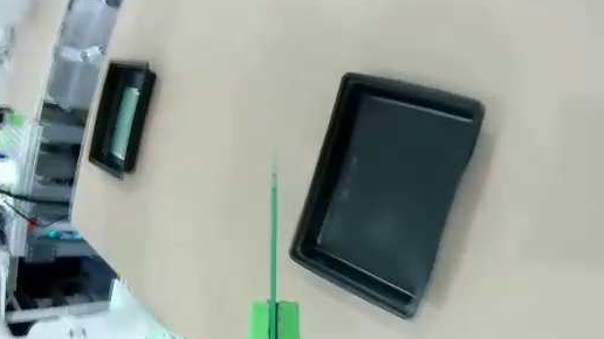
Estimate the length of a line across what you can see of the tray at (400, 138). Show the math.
Real span ≈ 18.8 cm
Edge pixels: (354, 292), (416, 85)
Apparent span = √((416 - 354)² + (292 - 85)²) = 216 px
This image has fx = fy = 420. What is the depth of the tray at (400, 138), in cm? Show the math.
Depth = focal length · real span / apparent span = 420 · 18.8 / 216 = 36.6 cm
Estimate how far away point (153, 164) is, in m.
0.622
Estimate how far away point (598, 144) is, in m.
0.250
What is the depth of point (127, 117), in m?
0.683
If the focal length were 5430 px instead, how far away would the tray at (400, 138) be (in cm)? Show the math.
Depth = focal length · real span / apparent span = 5430 · 18.8 / 216 = 472.6 cm
